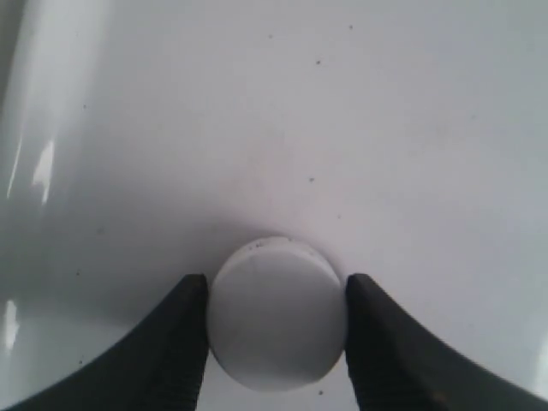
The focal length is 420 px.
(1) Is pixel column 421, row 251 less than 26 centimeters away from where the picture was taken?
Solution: yep
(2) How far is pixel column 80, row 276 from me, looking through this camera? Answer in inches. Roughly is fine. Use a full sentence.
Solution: The camera is separated from pixel column 80, row 276 by 5 inches.
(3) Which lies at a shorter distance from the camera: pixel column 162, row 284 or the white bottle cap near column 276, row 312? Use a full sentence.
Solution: Weighing pixel column 162, row 284 against the white bottle cap near column 276, row 312 for camera distance, the nearer is the white bottle cap near column 276, row 312.
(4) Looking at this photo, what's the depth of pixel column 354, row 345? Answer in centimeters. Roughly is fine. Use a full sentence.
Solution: The estimated depth of pixel column 354, row 345 from the camera is 10 centimeters.
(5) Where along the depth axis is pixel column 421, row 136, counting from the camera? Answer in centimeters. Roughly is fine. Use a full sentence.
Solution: Relative to the camera, pixel column 421, row 136 sits at a depth of 12 centimeters.
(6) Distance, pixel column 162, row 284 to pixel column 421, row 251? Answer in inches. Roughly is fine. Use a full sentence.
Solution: Measured point to point, pixel column 162, row 284 and pixel column 421, row 251 are 3 inches apart.
